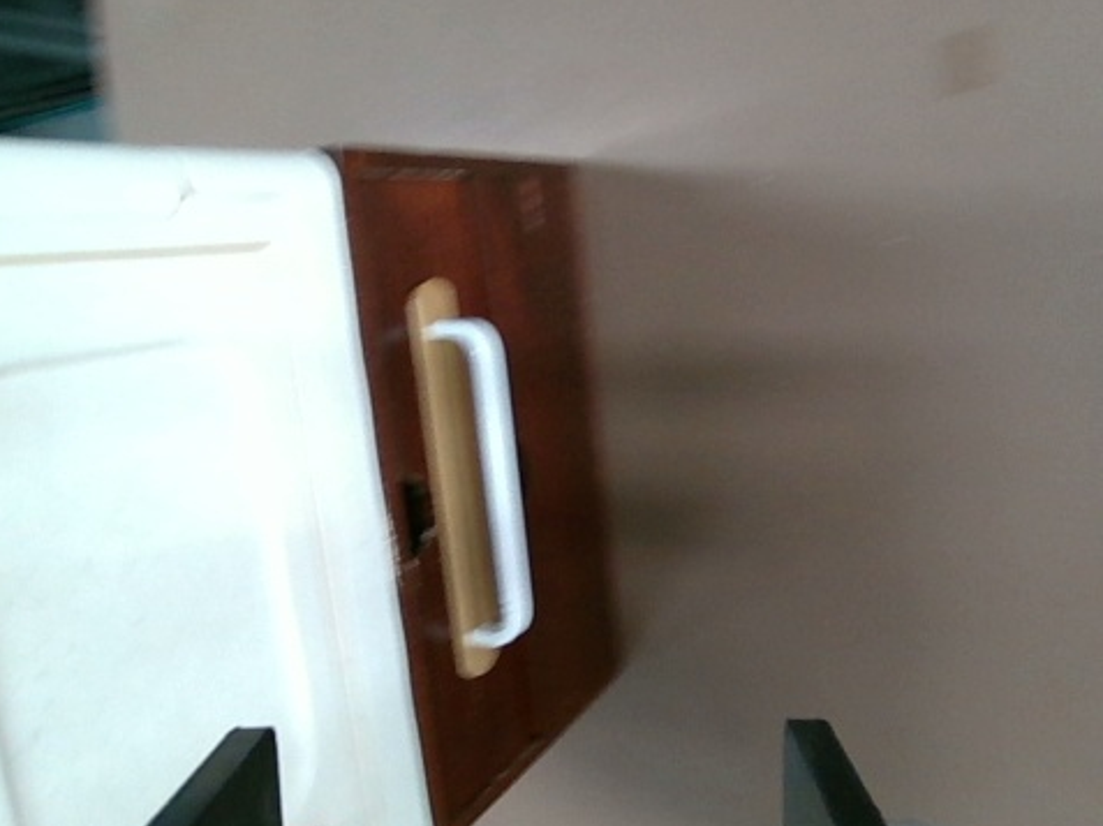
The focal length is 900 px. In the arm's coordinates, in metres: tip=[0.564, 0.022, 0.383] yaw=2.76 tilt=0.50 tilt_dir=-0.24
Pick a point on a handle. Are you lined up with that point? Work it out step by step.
Handle: at (505, 480)
Spot straight below the gripper: (896, 362)
Gap right in the image ≈ -0.160 m
Gap up in the image ≈ -0.048 m
Image right, in the arm's axes = (cos(yaw), sin(yaw)) = (cos(2.76), sin(2.76)) = (-0.928, 0.372)
Image up, in the arm's axes = (-sin(yaw), cos(yaw)) = (-0.372, -0.928)
Move = gap right × image right + gap up × image up = -0.160 × (-0.928, 0.372) + (-0.048) × (-0.372, -0.928) = (0.166, -0.015) m
Target = tip + move = (0.564, 0.022) + (0.166, -0.015) = (0.730, 0.007) m
Distance to move = √(0.166² + (-0.015)²) = 0.167 m
Lined up (within 0.02 m)? 0.167 ≥ 0.02, so no
